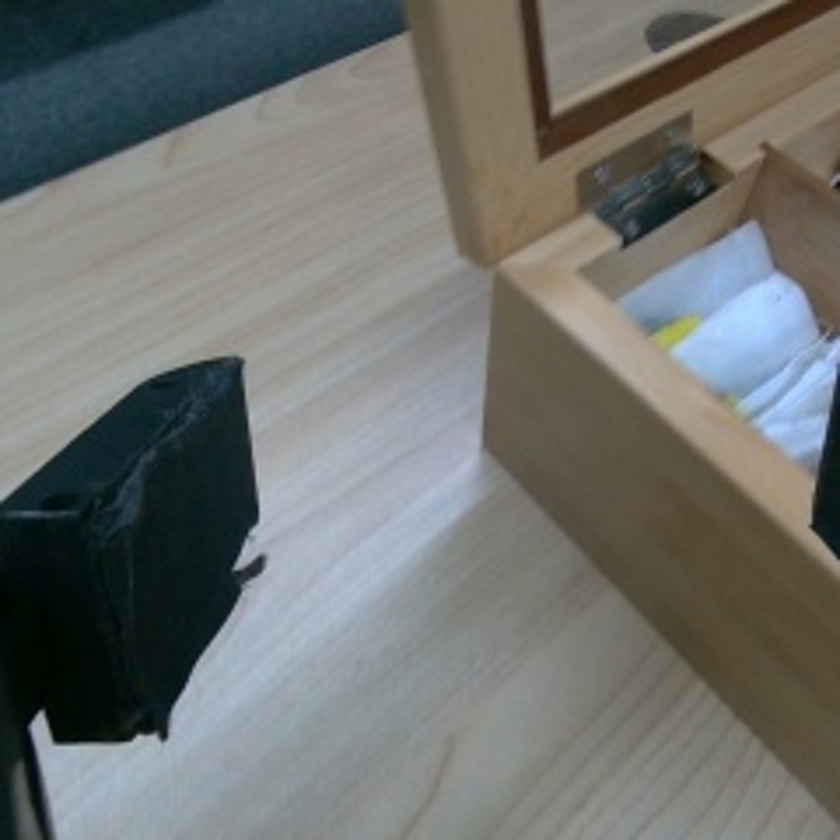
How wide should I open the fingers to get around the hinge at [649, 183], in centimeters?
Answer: 1.9 centimeters
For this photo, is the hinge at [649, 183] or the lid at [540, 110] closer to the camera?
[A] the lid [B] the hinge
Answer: [A]
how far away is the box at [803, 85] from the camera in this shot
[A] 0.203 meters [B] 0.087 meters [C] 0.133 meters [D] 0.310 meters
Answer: [A]
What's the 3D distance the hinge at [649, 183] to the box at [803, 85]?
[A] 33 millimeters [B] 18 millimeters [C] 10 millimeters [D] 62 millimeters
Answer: [D]
